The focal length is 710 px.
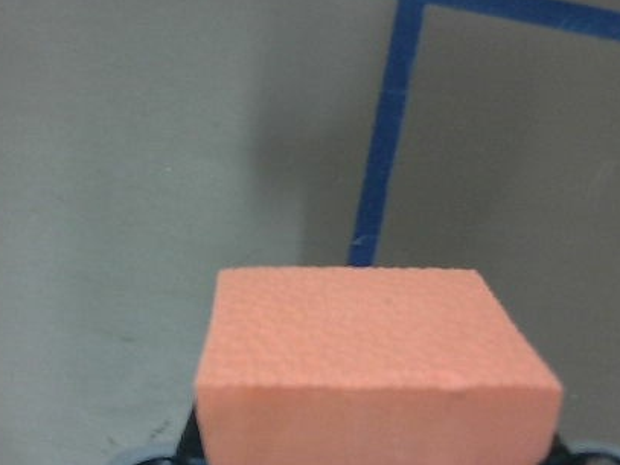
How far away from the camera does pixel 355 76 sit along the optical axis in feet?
0.845

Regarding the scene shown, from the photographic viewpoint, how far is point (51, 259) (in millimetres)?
272

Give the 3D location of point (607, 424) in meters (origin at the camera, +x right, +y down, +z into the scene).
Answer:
(0.121, 0.078, 0.290)

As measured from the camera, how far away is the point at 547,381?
0.385 ft

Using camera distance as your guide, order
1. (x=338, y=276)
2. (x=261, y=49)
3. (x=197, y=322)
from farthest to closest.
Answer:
(x=197, y=322) → (x=261, y=49) → (x=338, y=276)

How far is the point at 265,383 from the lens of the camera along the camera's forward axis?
116 millimetres

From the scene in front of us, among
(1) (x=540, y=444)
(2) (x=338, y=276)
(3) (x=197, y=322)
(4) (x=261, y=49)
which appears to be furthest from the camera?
(3) (x=197, y=322)

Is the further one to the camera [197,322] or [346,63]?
[197,322]

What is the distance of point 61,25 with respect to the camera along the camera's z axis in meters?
0.252

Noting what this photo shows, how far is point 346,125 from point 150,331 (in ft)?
0.361

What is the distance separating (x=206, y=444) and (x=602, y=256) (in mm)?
204

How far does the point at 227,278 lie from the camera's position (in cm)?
15.4

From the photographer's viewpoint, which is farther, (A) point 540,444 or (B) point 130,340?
(B) point 130,340

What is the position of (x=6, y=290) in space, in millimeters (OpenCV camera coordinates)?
(-117, 22, 274)

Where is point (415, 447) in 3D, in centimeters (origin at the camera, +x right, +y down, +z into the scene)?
(1.8, 3.6, 12.0)

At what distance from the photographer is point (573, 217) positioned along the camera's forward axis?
0.270 meters

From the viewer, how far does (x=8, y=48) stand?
0.833 ft

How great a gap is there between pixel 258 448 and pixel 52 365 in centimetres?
19.3

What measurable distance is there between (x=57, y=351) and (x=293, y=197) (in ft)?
0.366

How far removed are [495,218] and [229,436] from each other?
178 millimetres

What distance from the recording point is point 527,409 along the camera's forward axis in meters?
0.117

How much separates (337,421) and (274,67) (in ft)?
0.547

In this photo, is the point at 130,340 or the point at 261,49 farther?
the point at 130,340
